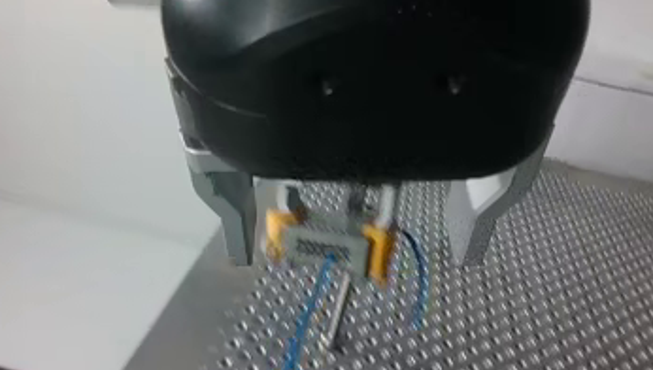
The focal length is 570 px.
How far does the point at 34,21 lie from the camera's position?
1.45m

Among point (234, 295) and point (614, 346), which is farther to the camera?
point (614, 346)

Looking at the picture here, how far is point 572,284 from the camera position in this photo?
1.901ft

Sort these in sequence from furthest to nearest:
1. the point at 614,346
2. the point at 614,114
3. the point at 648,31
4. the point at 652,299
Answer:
the point at 648,31 > the point at 614,114 > the point at 652,299 > the point at 614,346

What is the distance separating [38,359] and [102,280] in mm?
297

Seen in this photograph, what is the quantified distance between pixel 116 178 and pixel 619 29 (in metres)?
1.34

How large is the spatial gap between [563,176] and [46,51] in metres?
1.28

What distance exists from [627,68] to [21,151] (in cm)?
160.1

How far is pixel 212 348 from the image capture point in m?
0.41

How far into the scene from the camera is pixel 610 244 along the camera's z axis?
2.209ft

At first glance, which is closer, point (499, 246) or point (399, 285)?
point (399, 285)

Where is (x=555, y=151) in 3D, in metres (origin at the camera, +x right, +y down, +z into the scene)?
(0.519, -0.074, 1.329)

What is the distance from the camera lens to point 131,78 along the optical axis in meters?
1.47

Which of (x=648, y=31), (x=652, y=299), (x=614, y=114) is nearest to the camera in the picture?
(x=652, y=299)

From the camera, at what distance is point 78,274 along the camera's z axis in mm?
1499

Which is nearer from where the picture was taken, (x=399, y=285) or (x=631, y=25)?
(x=399, y=285)

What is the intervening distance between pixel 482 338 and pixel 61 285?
1.27 meters

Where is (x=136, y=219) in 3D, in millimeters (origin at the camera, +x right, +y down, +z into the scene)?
(-559, 103, 1673)

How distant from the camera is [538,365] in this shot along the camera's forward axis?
0.46 meters

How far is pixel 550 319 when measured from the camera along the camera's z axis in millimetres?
520

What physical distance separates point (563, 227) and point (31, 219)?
59.48 inches

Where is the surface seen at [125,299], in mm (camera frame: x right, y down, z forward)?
(-519, 295, 1456)

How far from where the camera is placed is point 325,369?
41.1 cm
